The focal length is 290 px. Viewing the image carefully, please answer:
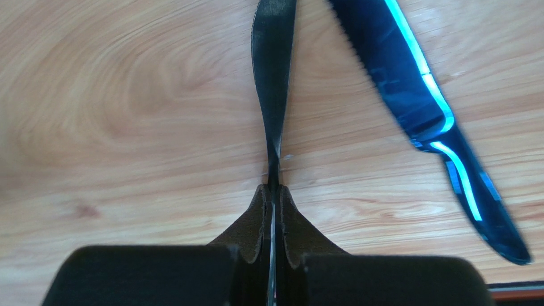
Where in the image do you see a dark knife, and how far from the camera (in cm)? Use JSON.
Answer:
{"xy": [273, 74], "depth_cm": 11.7}

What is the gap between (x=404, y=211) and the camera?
0.152m

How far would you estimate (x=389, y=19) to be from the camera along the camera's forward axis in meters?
0.099

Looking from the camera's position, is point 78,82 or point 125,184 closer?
point 78,82

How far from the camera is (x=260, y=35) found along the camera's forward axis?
11.0 cm

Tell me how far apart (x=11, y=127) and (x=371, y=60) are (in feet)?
0.603

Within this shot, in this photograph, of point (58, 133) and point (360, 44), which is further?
point (58, 133)

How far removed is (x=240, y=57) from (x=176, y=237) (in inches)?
5.19

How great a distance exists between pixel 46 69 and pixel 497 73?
0.617 ft

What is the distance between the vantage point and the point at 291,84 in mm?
121

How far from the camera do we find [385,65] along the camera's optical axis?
108 millimetres

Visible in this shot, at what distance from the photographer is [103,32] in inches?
4.68

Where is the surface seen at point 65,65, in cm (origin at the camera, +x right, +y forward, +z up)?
(-9.2, 13.0, 3.9)

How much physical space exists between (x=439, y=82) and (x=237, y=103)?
8.2 centimetres

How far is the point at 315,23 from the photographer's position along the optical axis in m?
0.106

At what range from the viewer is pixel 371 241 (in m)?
0.169

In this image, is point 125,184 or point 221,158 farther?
point 125,184

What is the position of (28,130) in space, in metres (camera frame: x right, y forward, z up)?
(-0.130, 0.155, 0.012)
